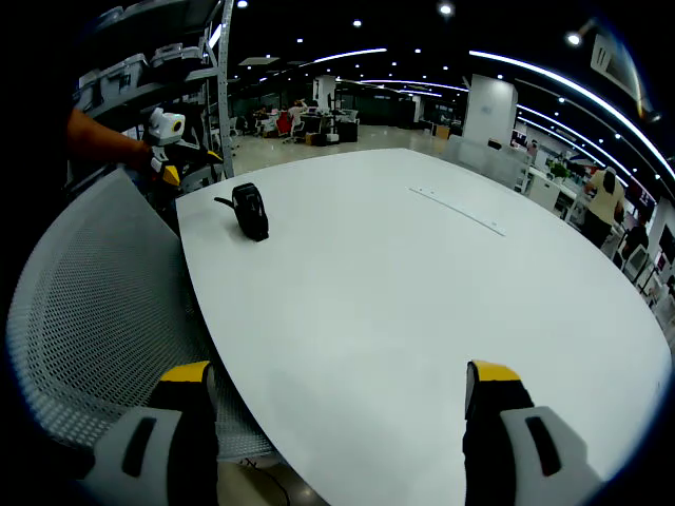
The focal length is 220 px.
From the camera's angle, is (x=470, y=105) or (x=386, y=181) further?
(x=470, y=105)

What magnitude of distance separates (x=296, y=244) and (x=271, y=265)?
6.4cm

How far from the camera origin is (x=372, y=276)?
31.5cm

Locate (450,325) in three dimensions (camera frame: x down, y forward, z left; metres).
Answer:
(0.081, 0.250, -0.139)

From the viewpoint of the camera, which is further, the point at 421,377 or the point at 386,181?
the point at 386,181

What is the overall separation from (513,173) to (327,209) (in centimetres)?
101.7

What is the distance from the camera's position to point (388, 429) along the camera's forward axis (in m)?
0.16

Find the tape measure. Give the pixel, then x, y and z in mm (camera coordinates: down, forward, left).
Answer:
(250, 211), at (-84, 350, 154)

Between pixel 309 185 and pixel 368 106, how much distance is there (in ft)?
21.22

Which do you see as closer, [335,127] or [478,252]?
[478,252]

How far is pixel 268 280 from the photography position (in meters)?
0.30

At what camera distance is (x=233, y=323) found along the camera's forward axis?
24.1 cm

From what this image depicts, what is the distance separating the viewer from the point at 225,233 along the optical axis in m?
0.39

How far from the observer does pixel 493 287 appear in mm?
303

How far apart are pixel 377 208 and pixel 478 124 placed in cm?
607.3

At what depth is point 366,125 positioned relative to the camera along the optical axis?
18.779 feet

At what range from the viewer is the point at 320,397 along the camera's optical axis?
0.18 meters

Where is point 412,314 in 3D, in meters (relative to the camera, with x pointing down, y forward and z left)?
(0.067, 0.264, -0.090)
